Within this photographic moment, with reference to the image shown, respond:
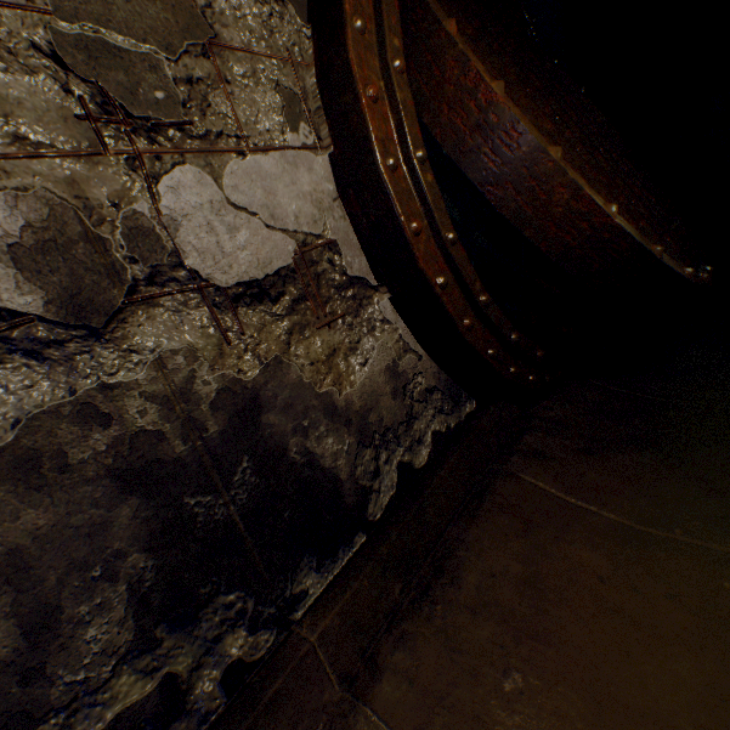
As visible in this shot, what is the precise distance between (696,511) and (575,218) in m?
1.44

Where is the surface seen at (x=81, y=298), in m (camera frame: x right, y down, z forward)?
(-0.69, -0.16, 0.96)

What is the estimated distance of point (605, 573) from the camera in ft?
5.13

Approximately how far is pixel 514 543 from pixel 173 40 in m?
2.20

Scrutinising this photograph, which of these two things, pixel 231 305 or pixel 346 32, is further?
pixel 346 32

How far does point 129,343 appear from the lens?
103 cm

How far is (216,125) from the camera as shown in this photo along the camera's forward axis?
1.26 meters

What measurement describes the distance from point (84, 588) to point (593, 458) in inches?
89.8

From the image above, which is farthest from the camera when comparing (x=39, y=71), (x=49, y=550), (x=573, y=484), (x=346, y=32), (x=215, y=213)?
(x=573, y=484)

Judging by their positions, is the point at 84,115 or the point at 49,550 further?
the point at 84,115

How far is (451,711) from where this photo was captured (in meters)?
1.20

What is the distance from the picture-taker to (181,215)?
115 centimetres

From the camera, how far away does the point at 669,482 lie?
1.93 m

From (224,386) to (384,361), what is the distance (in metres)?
0.77

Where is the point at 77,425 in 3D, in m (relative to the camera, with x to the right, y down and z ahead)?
(-0.68, 0.14, 0.93)

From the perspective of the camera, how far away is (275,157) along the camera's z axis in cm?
142

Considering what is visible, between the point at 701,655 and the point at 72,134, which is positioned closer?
the point at 72,134

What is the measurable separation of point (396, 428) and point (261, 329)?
783 mm

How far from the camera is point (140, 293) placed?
105 centimetres

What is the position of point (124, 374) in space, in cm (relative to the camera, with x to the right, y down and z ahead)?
(-62, 2, 101)

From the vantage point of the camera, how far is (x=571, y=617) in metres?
1.42

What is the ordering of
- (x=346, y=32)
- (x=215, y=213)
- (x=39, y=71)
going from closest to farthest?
(x=39, y=71)
(x=215, y=213)
(x=346, y=32)

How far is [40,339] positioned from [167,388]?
0.96 feet
